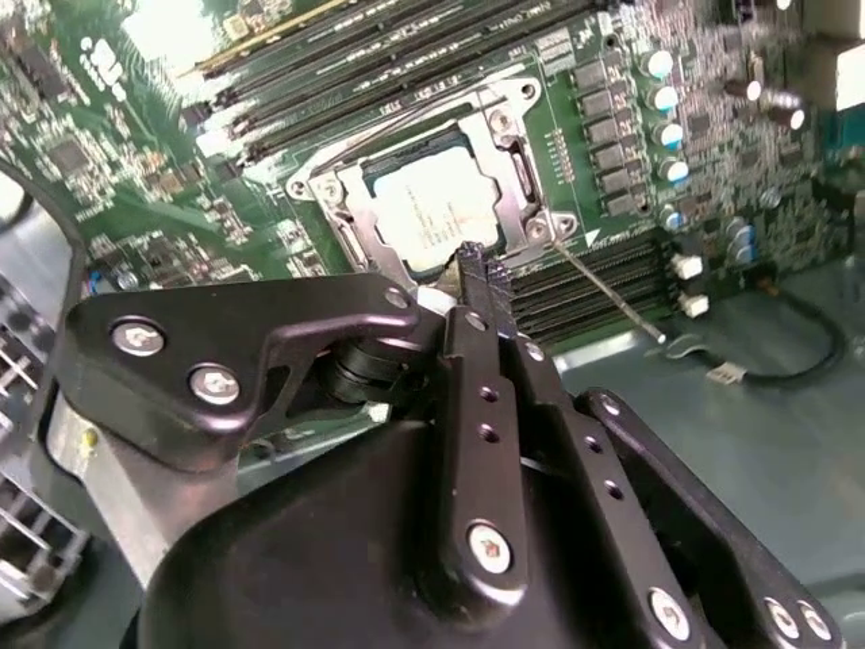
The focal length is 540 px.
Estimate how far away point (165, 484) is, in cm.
6.8
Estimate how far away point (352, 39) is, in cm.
18.1
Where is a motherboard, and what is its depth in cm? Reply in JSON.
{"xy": [218, 141], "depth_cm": 18.4}
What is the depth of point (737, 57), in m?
0.190
